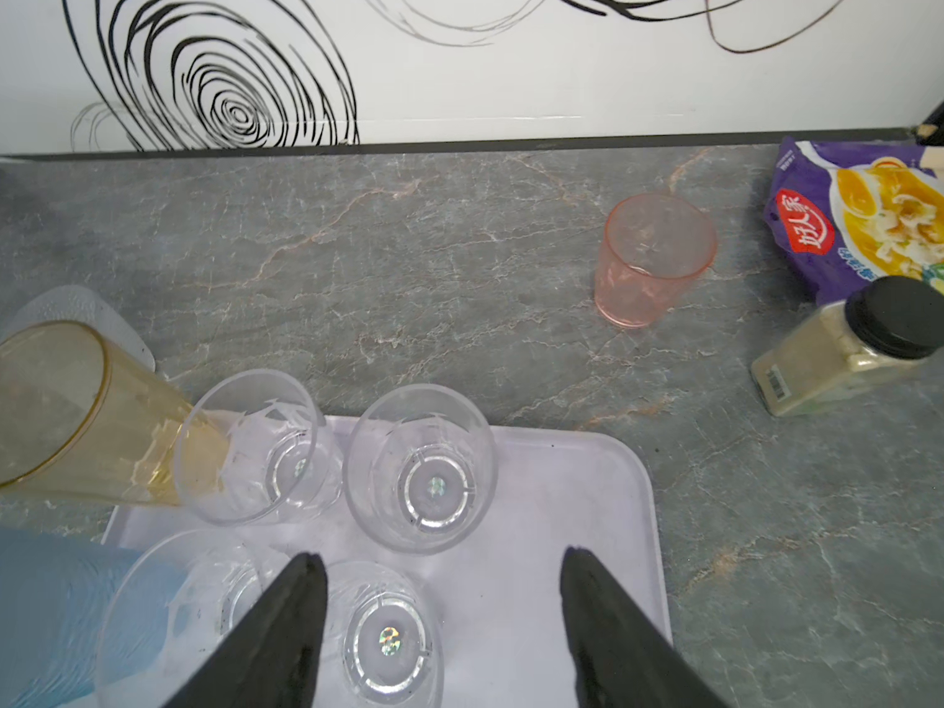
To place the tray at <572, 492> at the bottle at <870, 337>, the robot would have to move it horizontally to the right in the image.
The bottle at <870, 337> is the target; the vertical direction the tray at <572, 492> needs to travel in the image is up.
